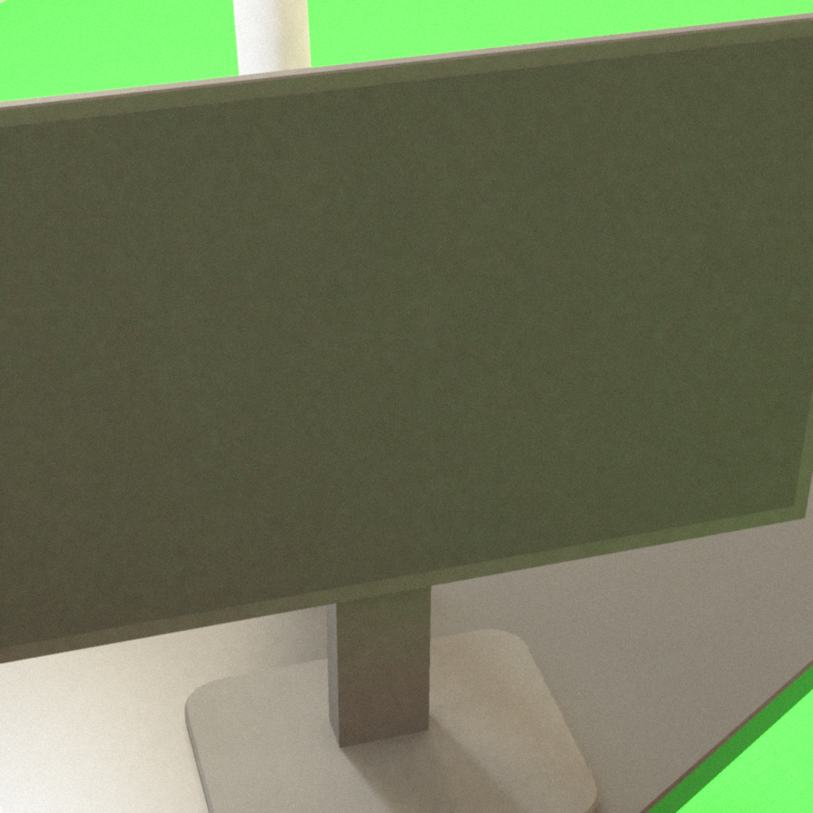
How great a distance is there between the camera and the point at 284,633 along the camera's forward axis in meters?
1.16

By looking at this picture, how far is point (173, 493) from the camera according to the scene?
35.91 inches

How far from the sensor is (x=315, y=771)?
1.04 metres

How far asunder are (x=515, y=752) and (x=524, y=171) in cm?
36.9

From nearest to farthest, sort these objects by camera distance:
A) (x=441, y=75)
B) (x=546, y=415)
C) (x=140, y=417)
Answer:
(x=441, y=75)
(x=140, y=417)
(x=546, y=415)

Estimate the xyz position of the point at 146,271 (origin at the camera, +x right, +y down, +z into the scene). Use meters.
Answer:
(-0.121, -0.063, 0.839)

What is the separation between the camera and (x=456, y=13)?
4.48 meters

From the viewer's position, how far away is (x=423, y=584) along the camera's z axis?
3.261ft

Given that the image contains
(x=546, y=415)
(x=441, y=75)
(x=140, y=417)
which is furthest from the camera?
(x=546, y=415)

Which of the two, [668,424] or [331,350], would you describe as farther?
[668,424]

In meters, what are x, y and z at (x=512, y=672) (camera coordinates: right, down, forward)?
(0.066, 0.165, 1.113)

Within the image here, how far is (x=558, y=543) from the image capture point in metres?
1.00

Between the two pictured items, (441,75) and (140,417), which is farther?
(140,417)

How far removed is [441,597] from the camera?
3.898 ft

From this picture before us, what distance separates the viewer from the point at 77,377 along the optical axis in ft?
2.82

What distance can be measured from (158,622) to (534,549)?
0.21 meters

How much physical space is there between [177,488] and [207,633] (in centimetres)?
26.7

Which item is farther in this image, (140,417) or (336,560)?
(336,560)

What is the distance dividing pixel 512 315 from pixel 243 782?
327 millimetres

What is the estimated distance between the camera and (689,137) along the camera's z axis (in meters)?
0.88

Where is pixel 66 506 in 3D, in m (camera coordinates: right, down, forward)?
(-0.170, 0.050, 0.899)

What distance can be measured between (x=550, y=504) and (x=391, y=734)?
0.601ft

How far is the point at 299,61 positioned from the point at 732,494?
0.35 m
